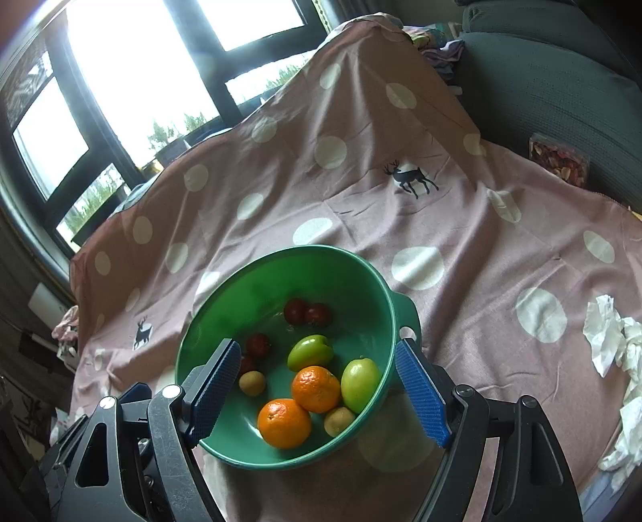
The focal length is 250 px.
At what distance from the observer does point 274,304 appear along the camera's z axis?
28.7 centimetres

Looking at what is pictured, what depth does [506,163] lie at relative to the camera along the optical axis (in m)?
0.330

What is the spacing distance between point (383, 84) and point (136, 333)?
704 mm

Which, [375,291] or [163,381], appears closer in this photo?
[375,291]

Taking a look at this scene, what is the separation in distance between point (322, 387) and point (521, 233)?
322 mm

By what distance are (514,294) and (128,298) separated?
78.0 cm

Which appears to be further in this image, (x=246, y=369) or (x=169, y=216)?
(x=169, y=216)

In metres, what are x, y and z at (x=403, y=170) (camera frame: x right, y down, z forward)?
(0.145, -0.184, 0.388)

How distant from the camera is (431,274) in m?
0.259

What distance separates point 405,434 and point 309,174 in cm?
45.3

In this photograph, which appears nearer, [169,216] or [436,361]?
[436,361]

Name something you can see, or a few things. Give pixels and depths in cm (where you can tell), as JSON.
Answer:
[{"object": "green bowl", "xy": [249, 289], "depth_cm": 26.8}, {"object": "snack packet", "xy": [559, 160]}]

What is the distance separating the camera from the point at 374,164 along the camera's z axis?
1.346 ft

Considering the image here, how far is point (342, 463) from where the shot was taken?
6.25 inches

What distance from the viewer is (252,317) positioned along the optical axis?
282 mm

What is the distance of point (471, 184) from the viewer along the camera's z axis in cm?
34.4

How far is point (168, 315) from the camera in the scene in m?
0.392

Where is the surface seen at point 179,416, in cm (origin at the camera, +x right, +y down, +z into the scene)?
(-5.0, 5.0, 6.7)
